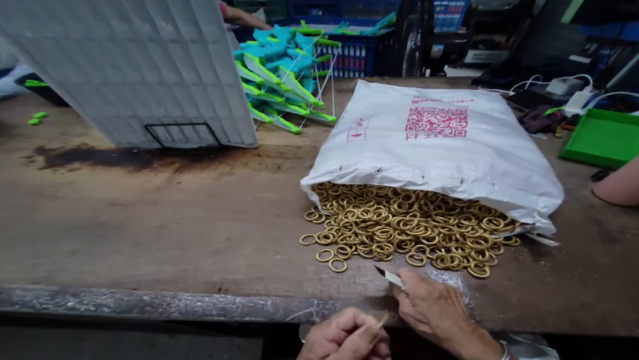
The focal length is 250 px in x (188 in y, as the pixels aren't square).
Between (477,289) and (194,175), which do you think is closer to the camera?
(477,289)

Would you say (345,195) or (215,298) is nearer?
(215,298)

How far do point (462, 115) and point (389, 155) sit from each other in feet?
1.098

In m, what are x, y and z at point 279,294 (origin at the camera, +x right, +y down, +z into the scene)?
(-0.058, 0.219, 0.330)

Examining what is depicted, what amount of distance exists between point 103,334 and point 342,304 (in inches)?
45.89

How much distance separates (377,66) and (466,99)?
2.192 ft

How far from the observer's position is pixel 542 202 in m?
0.391

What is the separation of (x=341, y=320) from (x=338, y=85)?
1.078 m

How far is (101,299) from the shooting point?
34.9 centimetres

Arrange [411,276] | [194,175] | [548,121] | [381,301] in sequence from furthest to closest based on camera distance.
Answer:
[548,121] → [194,175] → [381,301] → [411,276]

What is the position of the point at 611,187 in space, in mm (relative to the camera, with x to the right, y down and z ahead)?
(557, 18, 438)

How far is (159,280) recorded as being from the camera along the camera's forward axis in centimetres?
36.8

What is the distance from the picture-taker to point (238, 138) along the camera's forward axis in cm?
68.7

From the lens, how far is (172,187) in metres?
0.573

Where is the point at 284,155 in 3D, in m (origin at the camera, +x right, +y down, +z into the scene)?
(-0.085, -0.078, 0.663)

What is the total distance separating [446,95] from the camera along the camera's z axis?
2.943 ft

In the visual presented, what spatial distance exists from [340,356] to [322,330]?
1.14 inches

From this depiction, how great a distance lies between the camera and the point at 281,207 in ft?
1.610

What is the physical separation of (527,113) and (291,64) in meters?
0.702

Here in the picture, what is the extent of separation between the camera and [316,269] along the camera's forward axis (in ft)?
1.175

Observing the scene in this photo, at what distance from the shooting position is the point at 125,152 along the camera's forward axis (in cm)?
72.0

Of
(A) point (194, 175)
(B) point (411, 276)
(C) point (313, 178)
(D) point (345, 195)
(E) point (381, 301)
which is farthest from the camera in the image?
(A) point (194, 175)

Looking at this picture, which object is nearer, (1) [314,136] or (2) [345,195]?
(2) [345,195]
